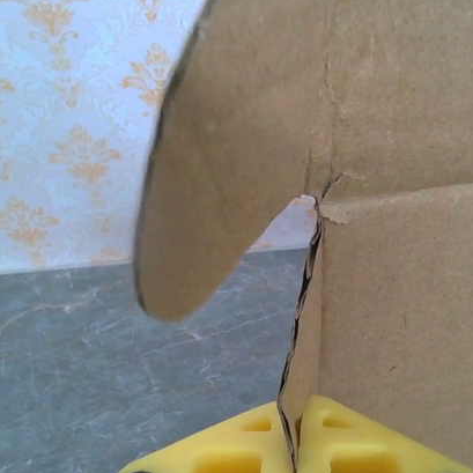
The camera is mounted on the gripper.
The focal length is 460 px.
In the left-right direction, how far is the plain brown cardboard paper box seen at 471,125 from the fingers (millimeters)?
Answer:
right 34 mm
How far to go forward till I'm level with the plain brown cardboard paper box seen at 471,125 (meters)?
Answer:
0.02 m
